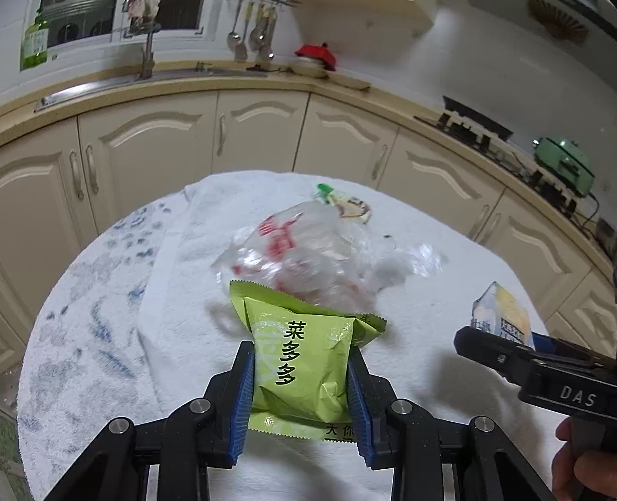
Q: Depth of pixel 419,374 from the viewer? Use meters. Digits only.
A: 0.213
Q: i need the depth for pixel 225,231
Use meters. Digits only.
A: 0.307
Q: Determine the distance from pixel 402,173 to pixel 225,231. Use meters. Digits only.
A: 0.831
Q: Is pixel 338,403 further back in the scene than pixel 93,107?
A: no
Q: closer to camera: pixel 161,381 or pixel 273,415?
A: pixel 273,415
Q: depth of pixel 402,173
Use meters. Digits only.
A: 0.976
